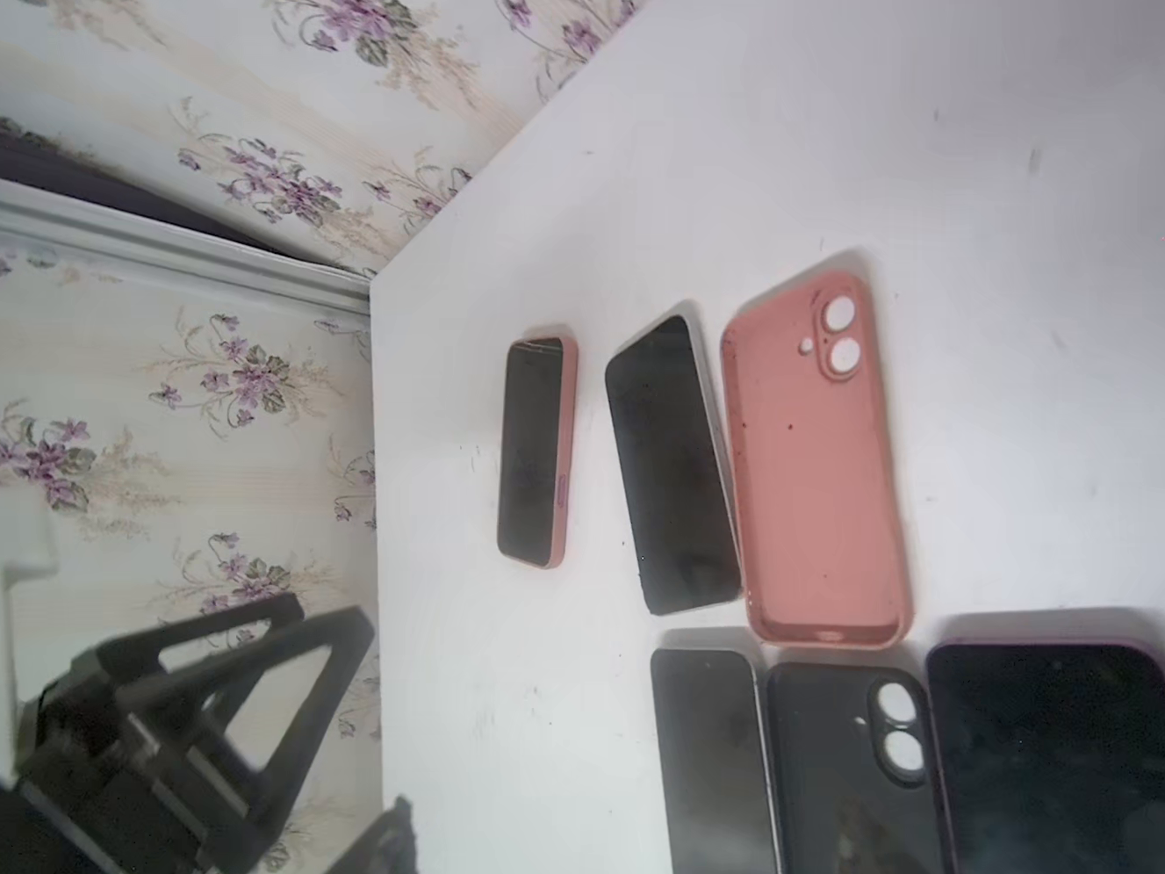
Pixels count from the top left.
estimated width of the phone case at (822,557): 74 mm
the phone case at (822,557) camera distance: 267 mm
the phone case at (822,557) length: 155 mm
